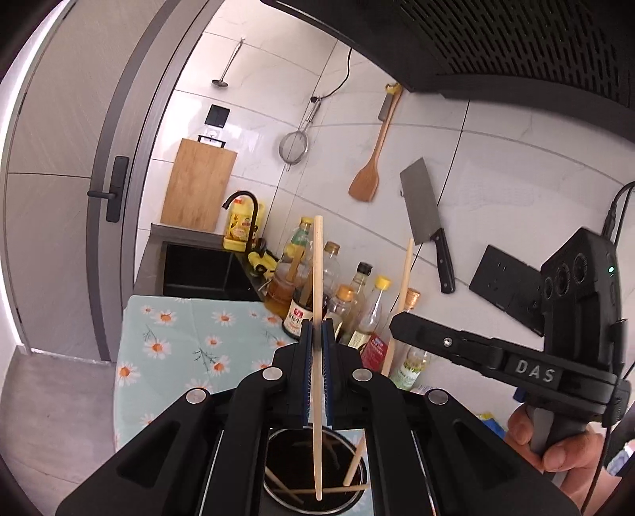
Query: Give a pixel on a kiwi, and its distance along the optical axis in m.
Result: There isn't a kiwi in this view.
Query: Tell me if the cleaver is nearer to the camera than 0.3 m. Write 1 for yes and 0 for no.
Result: 0
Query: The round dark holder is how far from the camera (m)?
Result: about 0.198 m
